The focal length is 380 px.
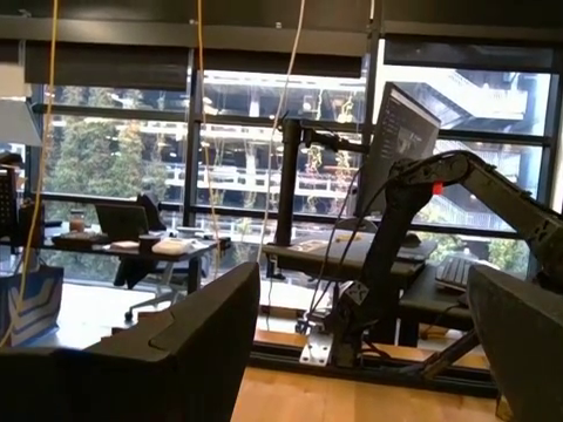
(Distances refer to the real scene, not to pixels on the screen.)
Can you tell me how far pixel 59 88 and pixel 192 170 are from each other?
1.43 meters

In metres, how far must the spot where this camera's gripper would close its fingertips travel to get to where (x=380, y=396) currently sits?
0.61

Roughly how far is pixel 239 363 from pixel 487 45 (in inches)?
146.14

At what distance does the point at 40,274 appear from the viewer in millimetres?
2699

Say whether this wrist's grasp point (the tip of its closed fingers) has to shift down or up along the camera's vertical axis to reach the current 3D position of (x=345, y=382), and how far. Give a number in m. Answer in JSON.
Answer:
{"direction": "down", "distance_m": 0.287}

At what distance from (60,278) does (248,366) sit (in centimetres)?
267.9

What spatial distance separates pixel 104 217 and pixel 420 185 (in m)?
2.27

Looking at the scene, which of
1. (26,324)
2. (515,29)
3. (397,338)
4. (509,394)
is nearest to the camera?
(509,394)

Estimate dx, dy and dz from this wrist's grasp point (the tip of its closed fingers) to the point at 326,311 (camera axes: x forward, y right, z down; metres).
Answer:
(0.604, 0.065, 0.169)

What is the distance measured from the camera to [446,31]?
118.26 inches

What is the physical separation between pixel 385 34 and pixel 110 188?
2.79 metres

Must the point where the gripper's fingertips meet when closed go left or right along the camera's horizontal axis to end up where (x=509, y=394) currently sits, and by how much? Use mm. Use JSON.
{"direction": "right", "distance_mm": 30}

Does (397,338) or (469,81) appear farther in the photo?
(469,81)

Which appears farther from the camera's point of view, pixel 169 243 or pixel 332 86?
pixel 332 86

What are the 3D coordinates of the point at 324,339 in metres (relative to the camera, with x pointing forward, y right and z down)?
(0.771, 0.089, 0.264)

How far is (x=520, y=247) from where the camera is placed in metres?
3.09

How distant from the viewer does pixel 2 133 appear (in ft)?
11.11

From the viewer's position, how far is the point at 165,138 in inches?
139.51

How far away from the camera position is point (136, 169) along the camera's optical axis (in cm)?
360.0

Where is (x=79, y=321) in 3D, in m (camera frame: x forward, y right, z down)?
(2.950, -1.487, 0.822)

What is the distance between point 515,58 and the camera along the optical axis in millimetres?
3008

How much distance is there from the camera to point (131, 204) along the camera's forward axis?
254.7 cm

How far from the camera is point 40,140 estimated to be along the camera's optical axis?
3.38m

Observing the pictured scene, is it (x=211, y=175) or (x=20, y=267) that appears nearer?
(x=20, y=267)

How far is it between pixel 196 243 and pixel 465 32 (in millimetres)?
2690

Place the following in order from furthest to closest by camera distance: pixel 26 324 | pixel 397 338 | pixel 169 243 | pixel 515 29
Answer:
pixel 515 29 > pixel 26 324 > pixel 169 243 > pixel 397 338

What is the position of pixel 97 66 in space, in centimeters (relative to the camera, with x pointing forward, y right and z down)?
(357.0, -162.9, -129.6)
